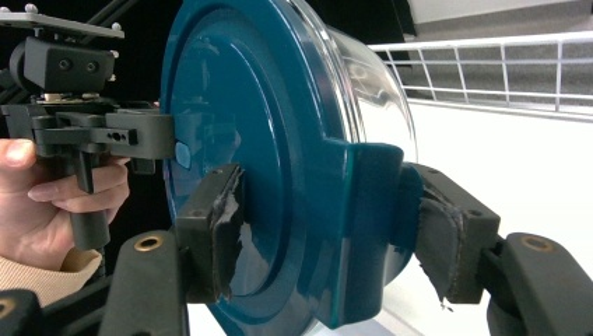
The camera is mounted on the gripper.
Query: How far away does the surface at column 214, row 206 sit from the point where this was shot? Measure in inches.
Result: around 2.8 inches
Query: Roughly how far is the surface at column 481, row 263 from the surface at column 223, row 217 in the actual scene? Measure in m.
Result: around 0.060 metres
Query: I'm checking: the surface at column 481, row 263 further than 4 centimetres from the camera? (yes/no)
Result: yes
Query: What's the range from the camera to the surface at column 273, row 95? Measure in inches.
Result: around 3.4 inches
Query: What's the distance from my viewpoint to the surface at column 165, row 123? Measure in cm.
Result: around 16.6 centimetres
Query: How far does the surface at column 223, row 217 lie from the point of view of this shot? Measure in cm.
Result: around 7.4 centimetres
